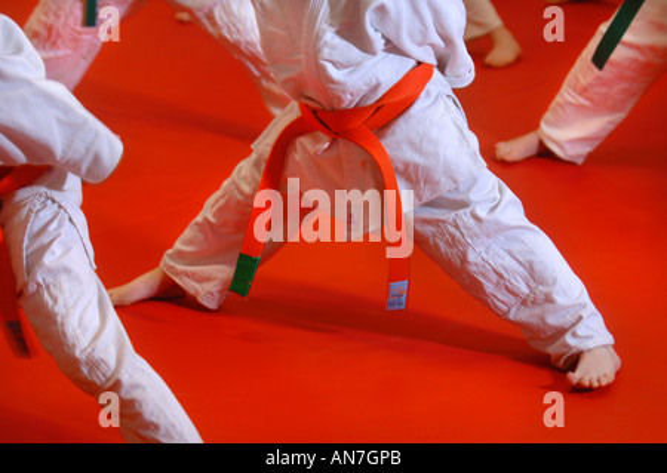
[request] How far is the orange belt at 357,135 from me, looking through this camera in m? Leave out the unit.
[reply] 2.02
